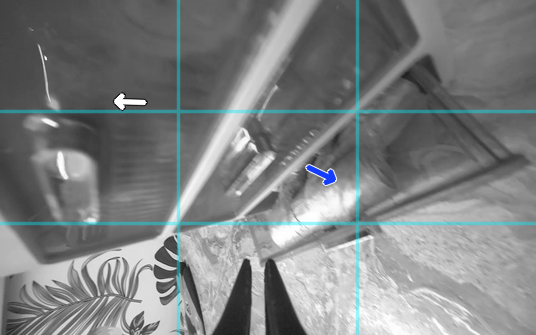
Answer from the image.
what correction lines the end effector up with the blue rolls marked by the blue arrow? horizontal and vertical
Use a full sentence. Pointing the fingers straight at the blue rolls marked by the blue arrow calls for a shift of 49 mm right and 22 mm up.
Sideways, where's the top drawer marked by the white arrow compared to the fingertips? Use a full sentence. Relative to the jaws, the side-to-side position of the top drawer marked by the white arrow is 56 mm left.
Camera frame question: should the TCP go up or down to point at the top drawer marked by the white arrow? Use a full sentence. Per the wrist feed, pointing the jaws at the top drawer marked by the white arrow needs a move up.
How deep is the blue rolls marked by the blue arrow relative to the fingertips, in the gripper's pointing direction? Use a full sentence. The forward offset of the blue rolls marked by the blue arrow from the gripper's fingertips along the gripper's axis is 47 mm.
